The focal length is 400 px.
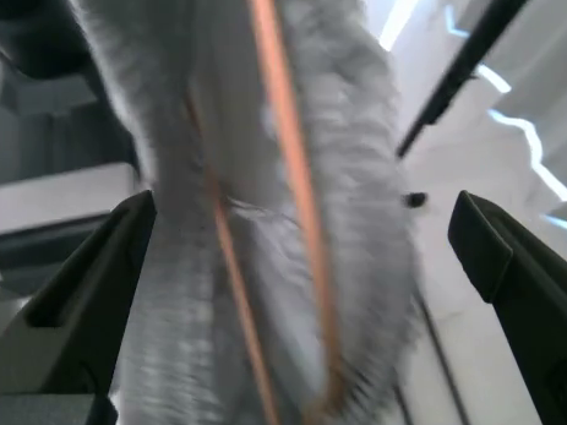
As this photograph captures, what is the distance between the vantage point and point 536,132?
133.5cm

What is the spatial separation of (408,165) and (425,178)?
67mm

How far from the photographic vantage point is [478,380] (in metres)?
1.04

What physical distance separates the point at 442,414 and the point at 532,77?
102.7cm

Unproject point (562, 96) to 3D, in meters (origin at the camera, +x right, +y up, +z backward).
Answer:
(0.855, 0.357, -1.226)

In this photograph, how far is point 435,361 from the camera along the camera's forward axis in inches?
41.33

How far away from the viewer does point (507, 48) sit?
1351 mm

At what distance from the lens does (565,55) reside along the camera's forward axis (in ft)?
3.76

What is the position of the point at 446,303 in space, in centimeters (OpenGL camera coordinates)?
(45.4, -25.3, -111.7)

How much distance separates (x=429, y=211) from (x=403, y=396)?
21.17 inches

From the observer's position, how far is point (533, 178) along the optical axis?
1.30 meters

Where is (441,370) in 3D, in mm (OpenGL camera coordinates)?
(413, -414, -1043)

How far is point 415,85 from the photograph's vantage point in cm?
142.0

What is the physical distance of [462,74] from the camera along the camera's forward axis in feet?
2.18

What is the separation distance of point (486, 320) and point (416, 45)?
1.00m

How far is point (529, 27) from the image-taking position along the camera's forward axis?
4.119ft

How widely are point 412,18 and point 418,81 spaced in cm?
31.1

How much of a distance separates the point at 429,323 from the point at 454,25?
113.1 cm
